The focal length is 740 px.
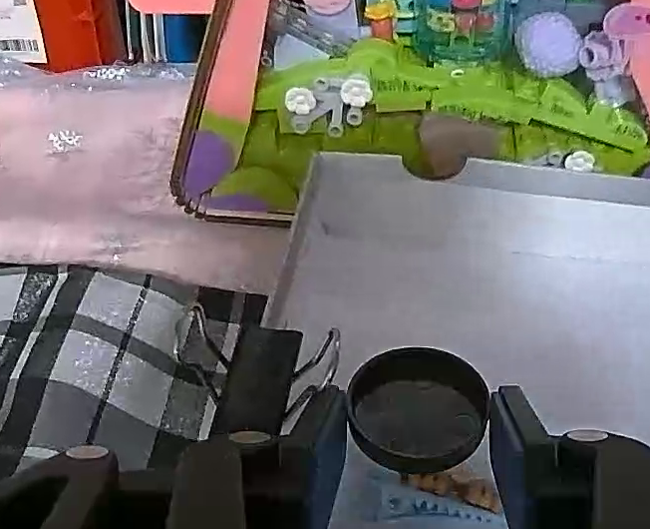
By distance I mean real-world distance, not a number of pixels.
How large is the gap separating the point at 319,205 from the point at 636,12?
11.2 centimetres

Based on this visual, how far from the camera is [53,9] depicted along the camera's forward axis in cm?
30.0

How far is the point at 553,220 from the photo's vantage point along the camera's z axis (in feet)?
0.738

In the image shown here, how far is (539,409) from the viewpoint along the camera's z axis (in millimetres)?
193

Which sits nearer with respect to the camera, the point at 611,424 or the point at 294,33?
the point at 611,424

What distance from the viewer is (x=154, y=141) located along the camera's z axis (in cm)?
28.0

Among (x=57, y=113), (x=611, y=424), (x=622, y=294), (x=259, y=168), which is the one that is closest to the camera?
(x=611, y=424)

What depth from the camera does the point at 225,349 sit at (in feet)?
0.706

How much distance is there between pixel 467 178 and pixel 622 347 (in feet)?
0.232

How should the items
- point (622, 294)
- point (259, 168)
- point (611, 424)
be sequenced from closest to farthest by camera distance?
point (611, 424)
point (622, 294)
point (259, 168)

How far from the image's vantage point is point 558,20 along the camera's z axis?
0.671ft

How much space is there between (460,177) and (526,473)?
5.45 inches

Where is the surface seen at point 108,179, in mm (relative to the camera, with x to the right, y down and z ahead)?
(-80, -30, 265)

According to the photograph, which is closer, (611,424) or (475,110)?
(611,424)

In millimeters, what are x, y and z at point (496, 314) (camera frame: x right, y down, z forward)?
(50, 15, 214)

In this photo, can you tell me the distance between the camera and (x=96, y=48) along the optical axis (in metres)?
0.310

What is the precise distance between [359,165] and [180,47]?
13.7 cm

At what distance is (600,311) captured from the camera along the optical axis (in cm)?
21.3

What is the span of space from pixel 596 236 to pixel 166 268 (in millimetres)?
136

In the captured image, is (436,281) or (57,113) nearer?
(436,281)

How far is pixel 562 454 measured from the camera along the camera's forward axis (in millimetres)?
101

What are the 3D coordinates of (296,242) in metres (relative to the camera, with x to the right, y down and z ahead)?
(-0.008, -0.006, 0.205)

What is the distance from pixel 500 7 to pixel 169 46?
16.7 cm
